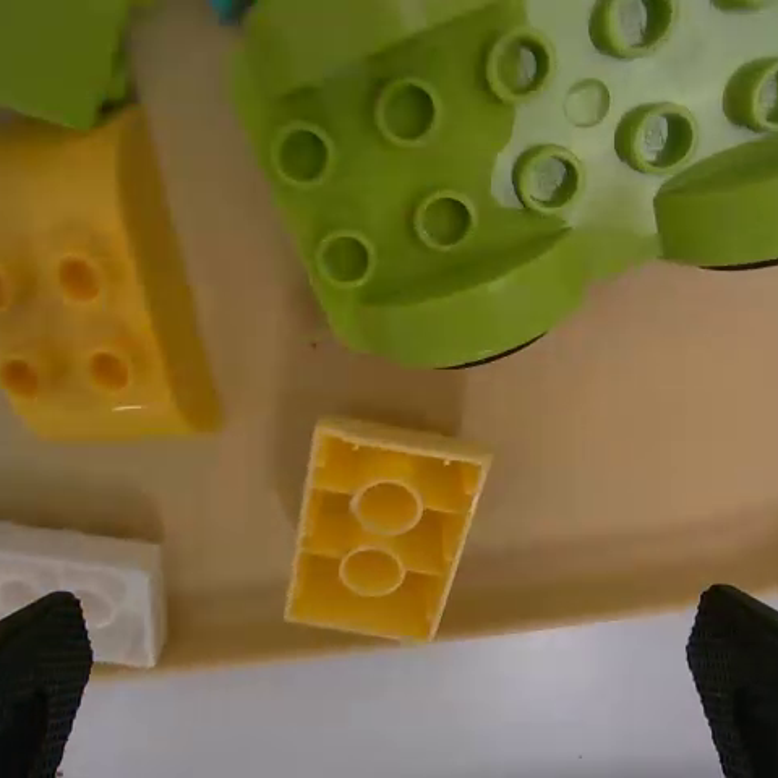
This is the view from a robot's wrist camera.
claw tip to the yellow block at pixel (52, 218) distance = 8.3cm
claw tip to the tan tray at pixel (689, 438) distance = 8.0cm
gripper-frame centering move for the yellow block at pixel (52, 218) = left 5.4cm, up 5.4cm
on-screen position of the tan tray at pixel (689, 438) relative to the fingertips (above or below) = above
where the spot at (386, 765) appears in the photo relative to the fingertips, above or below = below
